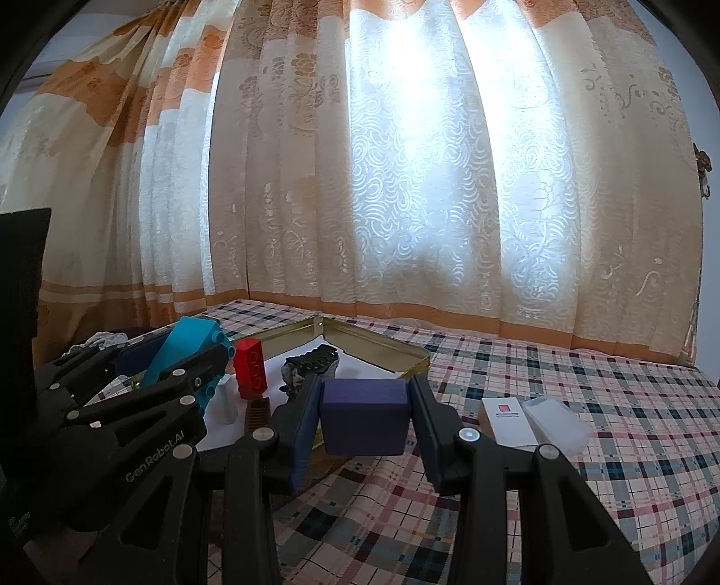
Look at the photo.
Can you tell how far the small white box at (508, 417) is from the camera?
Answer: Around 21.5 cm
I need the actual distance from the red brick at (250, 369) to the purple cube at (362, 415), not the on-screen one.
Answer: Around 20.4 cm
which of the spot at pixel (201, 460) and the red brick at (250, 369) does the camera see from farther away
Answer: The red brick at (250, 369)
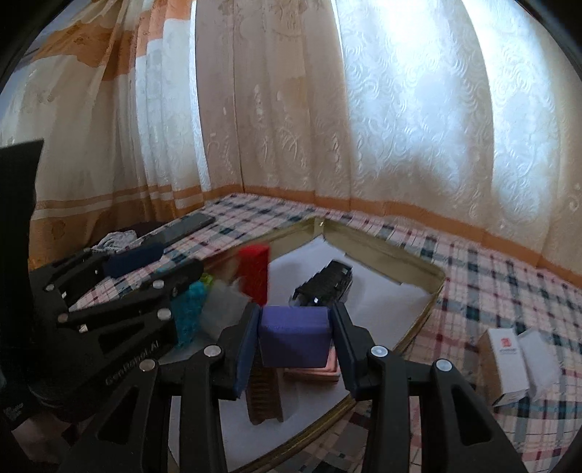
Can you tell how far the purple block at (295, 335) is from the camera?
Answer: Around 10.2 cm
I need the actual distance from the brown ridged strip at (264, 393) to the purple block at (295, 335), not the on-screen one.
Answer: Around 6.8 cm
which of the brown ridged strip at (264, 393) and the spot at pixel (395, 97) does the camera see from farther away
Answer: The spot at pixel (395, 97)
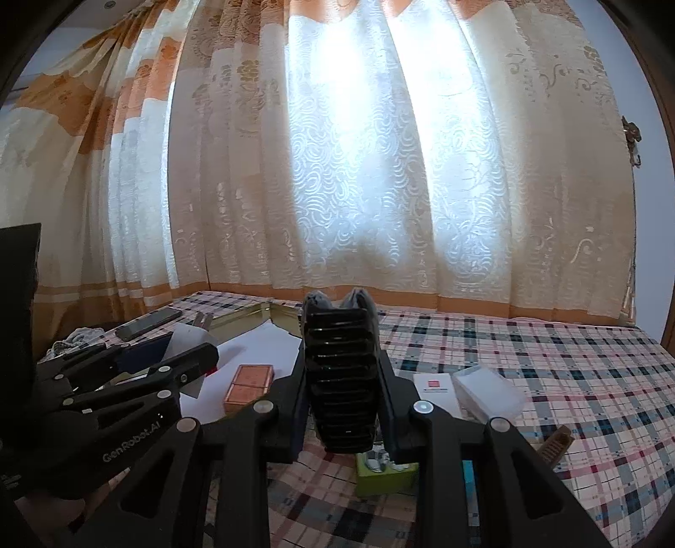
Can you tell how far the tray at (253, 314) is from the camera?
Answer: Around 40.1 cm
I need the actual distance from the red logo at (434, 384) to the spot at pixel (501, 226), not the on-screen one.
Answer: Around 30.7 cm
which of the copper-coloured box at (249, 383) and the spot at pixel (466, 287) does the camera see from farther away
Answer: The spot at pixel (466, 287)
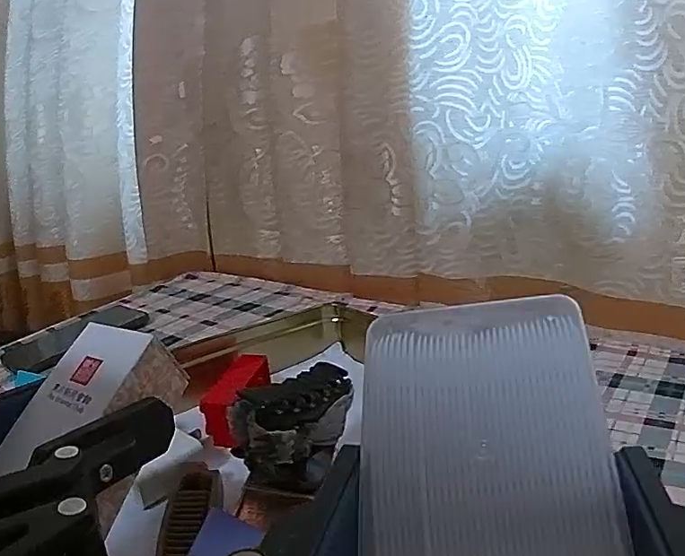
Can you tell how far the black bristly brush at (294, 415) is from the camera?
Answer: Around 24.0 cm
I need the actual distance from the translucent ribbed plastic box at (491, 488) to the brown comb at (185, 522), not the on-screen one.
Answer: Around 18.2 cm
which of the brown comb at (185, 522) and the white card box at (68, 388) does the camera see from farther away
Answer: The brown comb
